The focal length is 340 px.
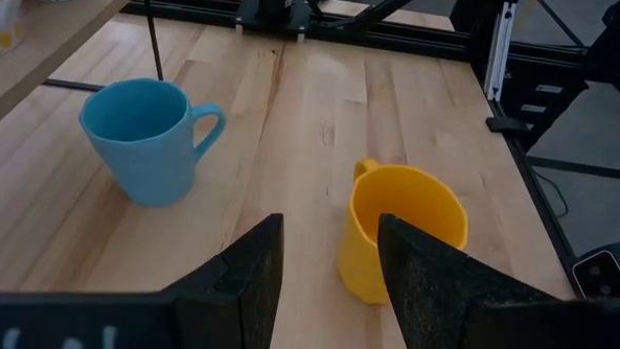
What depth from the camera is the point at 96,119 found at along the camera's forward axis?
11.51 inches

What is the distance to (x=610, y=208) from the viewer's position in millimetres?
1686

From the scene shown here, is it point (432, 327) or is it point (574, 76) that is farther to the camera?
point (574, 76)

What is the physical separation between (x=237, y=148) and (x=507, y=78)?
1.750ft

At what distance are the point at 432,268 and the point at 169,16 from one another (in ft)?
2.128

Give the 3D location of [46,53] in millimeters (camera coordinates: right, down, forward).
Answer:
(-192, -88, 241)

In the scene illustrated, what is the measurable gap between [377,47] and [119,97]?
448 millimetres

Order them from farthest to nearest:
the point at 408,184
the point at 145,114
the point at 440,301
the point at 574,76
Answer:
the point at 574,76, the point at 145,114, the point at 408,184, the point at 440,301

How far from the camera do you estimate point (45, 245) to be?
293 millimetres

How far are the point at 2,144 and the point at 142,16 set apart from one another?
32.9 cm

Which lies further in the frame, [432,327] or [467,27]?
[467,27]

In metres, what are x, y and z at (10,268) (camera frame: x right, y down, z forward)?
(-0.249, 0.078, 0.276)

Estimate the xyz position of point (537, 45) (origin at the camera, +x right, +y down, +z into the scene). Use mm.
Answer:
(436, -247, 646)

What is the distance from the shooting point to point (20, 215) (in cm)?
30.8

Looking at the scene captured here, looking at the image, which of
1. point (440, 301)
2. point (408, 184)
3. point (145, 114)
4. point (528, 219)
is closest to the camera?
point (440, 301)

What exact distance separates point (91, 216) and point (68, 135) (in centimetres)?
12.6

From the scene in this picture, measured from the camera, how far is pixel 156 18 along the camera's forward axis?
1.909ft

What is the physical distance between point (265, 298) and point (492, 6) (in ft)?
2.155

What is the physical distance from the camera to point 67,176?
34.3 cm

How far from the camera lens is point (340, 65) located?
0.553 metres

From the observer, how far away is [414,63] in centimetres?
58.9

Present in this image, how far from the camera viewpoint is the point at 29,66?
0.230 m
